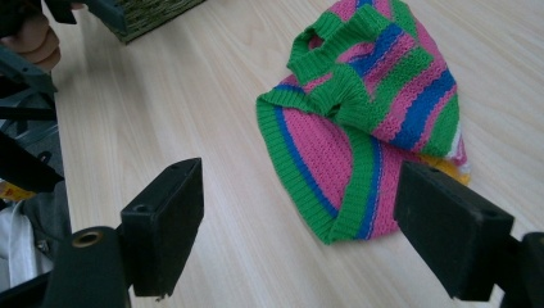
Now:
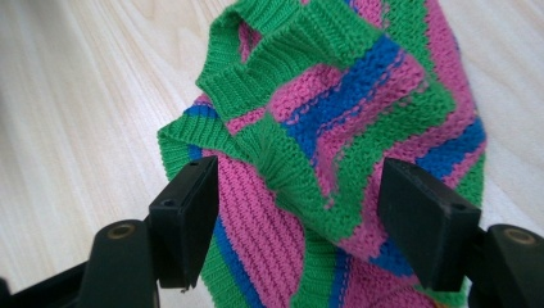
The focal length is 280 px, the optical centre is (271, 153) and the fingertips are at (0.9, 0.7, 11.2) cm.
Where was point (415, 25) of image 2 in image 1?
[408, 20]
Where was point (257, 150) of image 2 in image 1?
[324, 97]
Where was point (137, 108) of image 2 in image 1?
[239, 91]
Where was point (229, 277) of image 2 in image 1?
[301, 181]
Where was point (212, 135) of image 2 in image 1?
[291, 99]
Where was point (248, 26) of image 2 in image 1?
[317, 37]
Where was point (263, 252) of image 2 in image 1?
[325, 164]
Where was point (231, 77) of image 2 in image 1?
[311, 56]
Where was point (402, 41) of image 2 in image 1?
[403, 27]
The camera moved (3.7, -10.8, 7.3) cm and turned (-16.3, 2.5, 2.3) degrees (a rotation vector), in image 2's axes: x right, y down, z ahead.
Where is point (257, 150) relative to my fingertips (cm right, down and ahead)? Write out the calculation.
Match in image 1: (324, 97)
Lens distortion: small
With the camera's turn undone = (324, 97) rotated by (16.3, -2.5, -2.3) degrees = (312, 5)
Disparity in y = 5 - 150 = -145 px
Pixels from centre = 5 - 153 = -148 px
Depth = (focal length * move down - pixels from centre * move ahead) / disparity = (280 * (-10.8) - (-148) * 7.3) / (-145) = (-3024 - (-1080.4)) / (-145) = -1943.6 / (-145) = 13.4 cm
Right of the camera = (x - centre x) * depth / focal length = (257 - 271) * 13.4 / 280 = -0.7 cm
Down from the camera = (y - centre y) * depth / focal length = (150 - 153) * 13.4 / 280 = -0.1 cm
Offset = (right, down, depth) - fingertips = (-0.7, -0.1, 13.4) - (0.9, 0.7, 11.2) = (-1.6, -0.8, 2.2) cm
Between the fingers? no
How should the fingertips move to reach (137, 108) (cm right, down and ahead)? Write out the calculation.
Match in image 1: (239, 91)
Lens distortion: small
With the camera's turn undone = (239, 91) rotated by (16.3, -2.5, -2.3) degrees = (218, 0)
Disparity in y = 0 - 108 = -108 px
Pixels from centre = 0 - 153 = -153 px
Depth = (focal length * move down - pixels from centre * move ahead) / disparity = (280 * (-10.8) - (-153) * 7.3) / (-108) = (-3024 - (-1116.9)) / (-108) = -1907.1 / (-108) = 17.7 cm
Right of the camera = (x - centre x) * depth / focal length = (137 - 271) * 17.7 / 280 = -8.5 cm
Down from the camera = (y - centre y) * depth / focal length = (108 - 153) * 17.7 / 280 = -2.8 cm
Offset = (right, down, depth) - fingertips = (-8.5, -2.8, 17.7) - (0.9, 0.7, 11.2) = (-9.4, -3.5, 6.5) cm
Between the fingers? no
